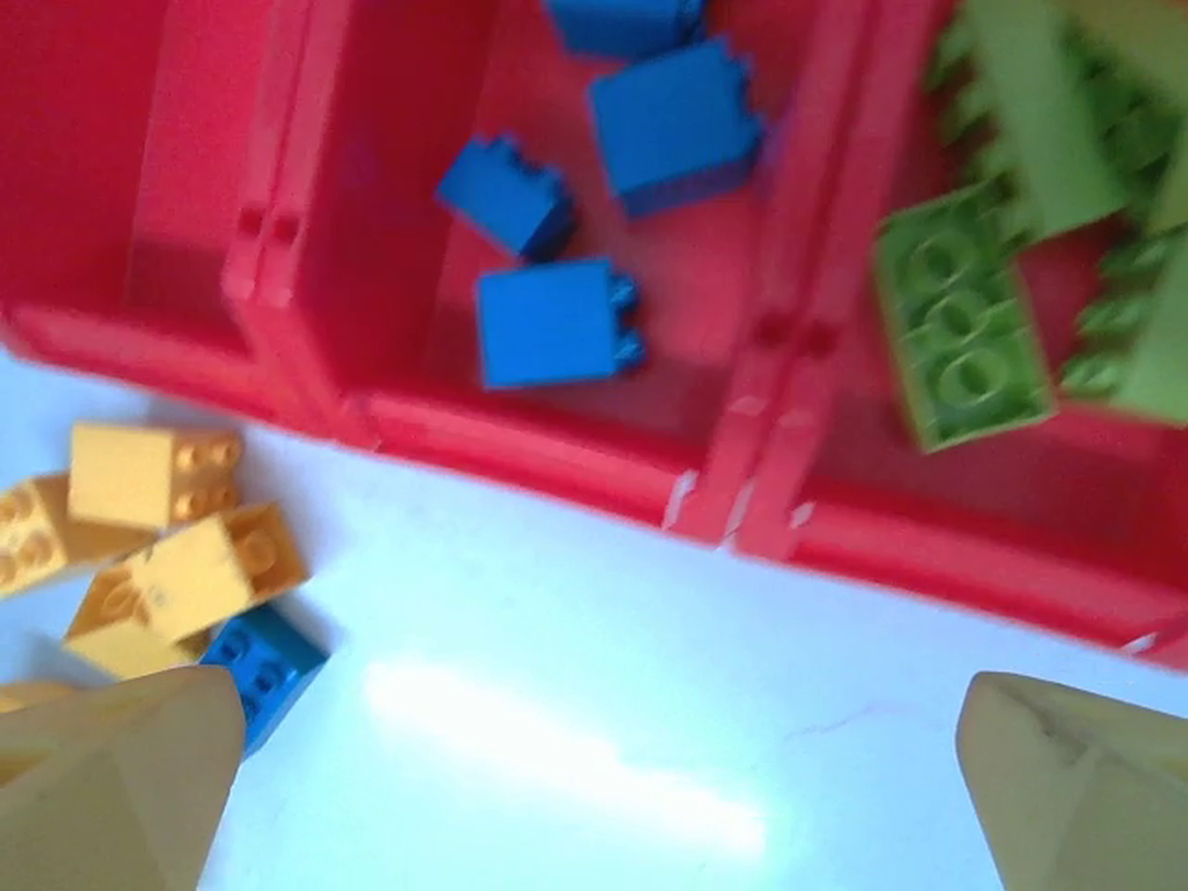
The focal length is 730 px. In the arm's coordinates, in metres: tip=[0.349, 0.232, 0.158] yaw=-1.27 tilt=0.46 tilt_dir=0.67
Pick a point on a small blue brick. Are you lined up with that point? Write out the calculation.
Small blue brick: pixel (550, 320)
Going straight down, the gripper lands at: (675, 533)
Gap right in the picture ≈ -0.034 m
Gap up in the picture ≈ 0.064 m
Picture right, in the arm's axes = (cos(yaw), sin(yaw)) = (cos(-1.27), sin(-1.27)) = (0.296, -0.955)
Picture up, in the arm's axes = (-sin(yaw), cos(yaw)) = (0.955, 0.296)
Move = gap right × picture right + gap up × picture up = -0.034 × (0.296, -0.955) + 0.064 × (0.955, 0.296) = (0.051, 0.051) m
New position = tip + move = (0.349, 0.232) + (0.051, 0.051) = (0.400, 0.283) m
Length of the move = √(0.051² + 0.051²) = 0.072 m
Lined up (within 0.02 m)? 0.072 ≥ 0.02, so no
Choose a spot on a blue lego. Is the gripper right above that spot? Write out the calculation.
Blue lego: pixel (678, 129)
Going straight down, the gripper lands at: (675, 533)
Gap right in the picture ≈ 0.001 m
Gap up in the picture ≈ 0.115 m
Picture right, in the arm's axes = (cos(yaw), sin(yaw)) = (cos(-1.27), sin(-1.27)) = (0.296, -0.955)
Picture up, in the arm's axes = (-sin(yaw), cos(yaw)) = (0.955, 0.296)
Move = gap right × picture right + gap up × picture up = 0.001 × (0.296, -0.955) + 0.115 × (0.955, 0.296) = (0.110, 0.033) m
New position = tip + move = (0.349, 0.232) + (0.110, 0.033) = (0.459, 0.265) m
Length of the move = √(0.110² + 0.033²) = 0.115 m
Lined up (within 0.02 m)? 0.115 ≥ 0.02, so no
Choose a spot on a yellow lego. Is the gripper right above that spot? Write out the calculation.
Yellow lego: pixel (151, 477)
Going straight down, the gripper lands at: (675, 533)
Gap right in the picture ≈ -0.167 m
Gap up in the picture ≈ 0.016 m
Picture right, in the arm's axes = (cos(yaw), sin(yaw)) = (cos(-1.27), sin(-1.27)) = (0.296, -0.955)
Picture up, in the arm's axes = (-sin(yaw), cos(yaw)) = (0.955, 0.296)
Move = gap right × picture right + gap up × picture up = -0.167 × (0.296, -0.955) + 0.016 × (0.955, 0.296) = (-0.034, 0.164) m
New position = tip + move = (0.349, 0.232) + (-0.034, 0.164) = (0.315, 0.396) m
Length of the move = √((-0.034)² + 0.164²) = 0.167 m
Lined up (within 0.02 m)? 0.167 ≥ 0.02, so no
